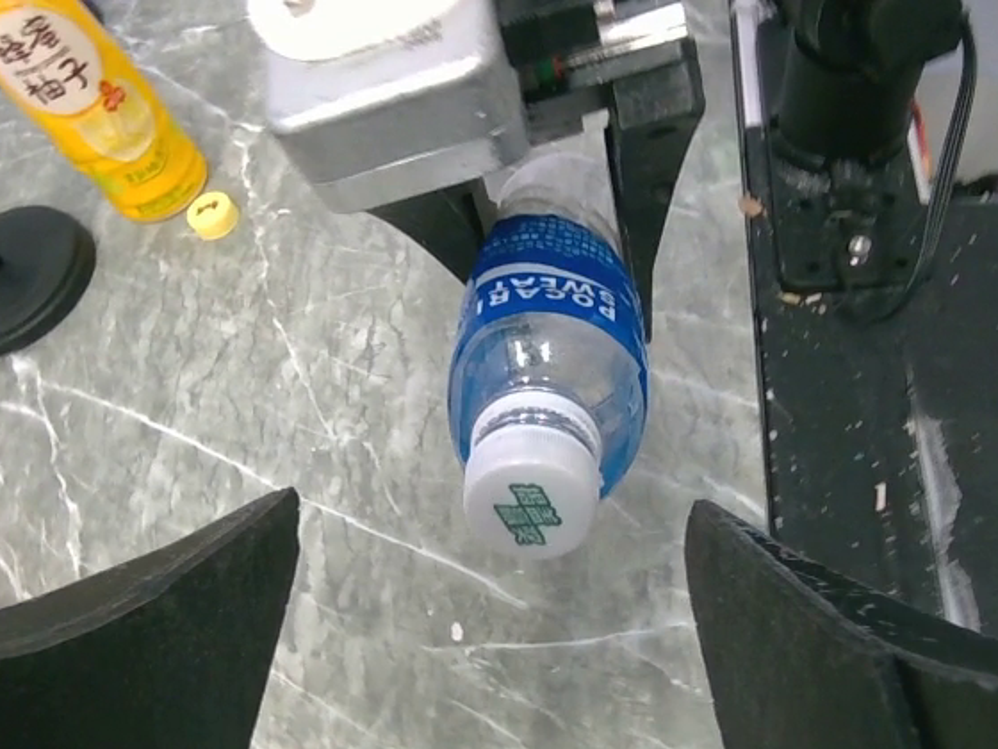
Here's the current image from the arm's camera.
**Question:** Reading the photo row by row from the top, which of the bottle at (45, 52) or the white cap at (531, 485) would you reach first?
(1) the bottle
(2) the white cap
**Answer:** 1

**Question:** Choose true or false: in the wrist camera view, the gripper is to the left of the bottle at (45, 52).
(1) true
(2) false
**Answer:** 2

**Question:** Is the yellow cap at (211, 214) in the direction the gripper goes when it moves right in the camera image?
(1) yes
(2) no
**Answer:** 2

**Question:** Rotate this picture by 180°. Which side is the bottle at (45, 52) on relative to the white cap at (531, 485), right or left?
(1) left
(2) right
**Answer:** 2

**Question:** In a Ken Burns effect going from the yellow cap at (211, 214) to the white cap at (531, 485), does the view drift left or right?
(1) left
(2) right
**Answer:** 2

